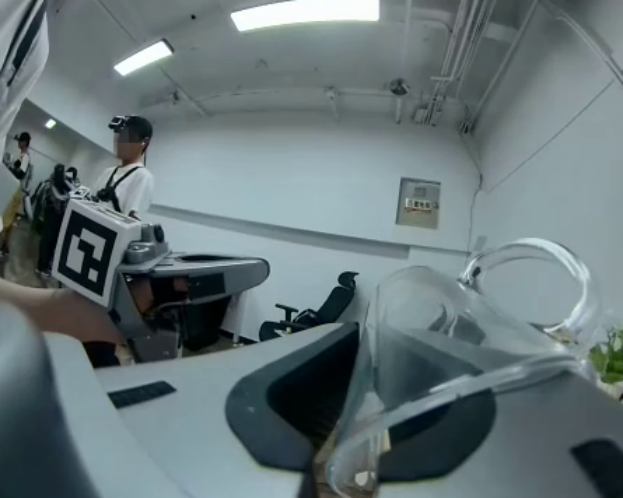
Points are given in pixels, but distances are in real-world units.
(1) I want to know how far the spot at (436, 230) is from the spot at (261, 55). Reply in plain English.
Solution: Around 2.79 m, point to point.
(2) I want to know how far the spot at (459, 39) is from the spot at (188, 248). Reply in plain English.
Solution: Around 3.90 m, point to point.
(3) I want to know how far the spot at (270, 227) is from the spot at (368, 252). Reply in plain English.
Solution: Around 1.19 m, point to point.
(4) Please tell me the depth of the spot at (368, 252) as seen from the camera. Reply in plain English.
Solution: It's 2.20 m away.
